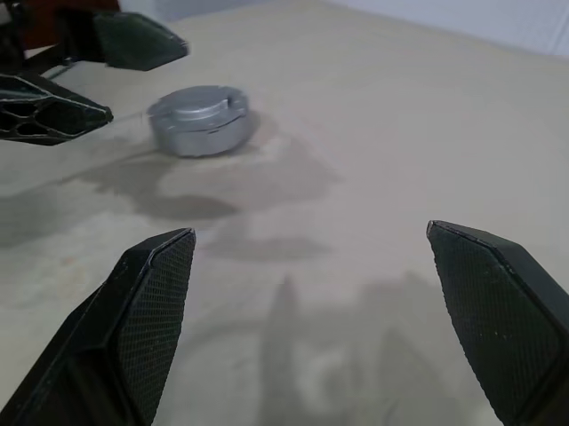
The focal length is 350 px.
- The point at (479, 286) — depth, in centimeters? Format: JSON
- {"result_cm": 7.8}
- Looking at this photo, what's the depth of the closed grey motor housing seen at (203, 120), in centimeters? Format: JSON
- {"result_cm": 28.4}
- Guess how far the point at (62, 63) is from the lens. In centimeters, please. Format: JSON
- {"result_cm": 19.6}
